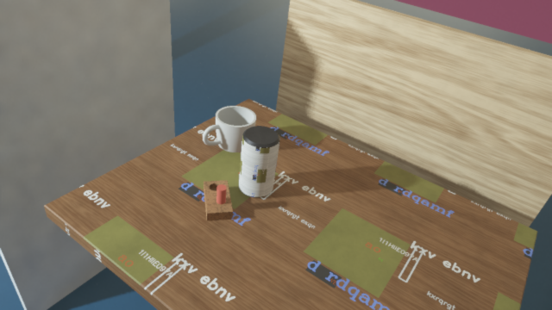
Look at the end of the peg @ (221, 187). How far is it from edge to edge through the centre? about 16 mm
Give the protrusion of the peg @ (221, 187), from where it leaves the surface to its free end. about 32 mm
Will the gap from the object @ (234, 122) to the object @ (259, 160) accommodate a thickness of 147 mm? no
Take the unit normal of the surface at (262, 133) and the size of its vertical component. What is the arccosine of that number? about 0°
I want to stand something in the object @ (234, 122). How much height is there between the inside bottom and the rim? about 64 mm
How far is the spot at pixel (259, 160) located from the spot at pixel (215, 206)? about 109 mm
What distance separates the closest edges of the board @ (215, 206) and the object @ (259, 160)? about 22 mm
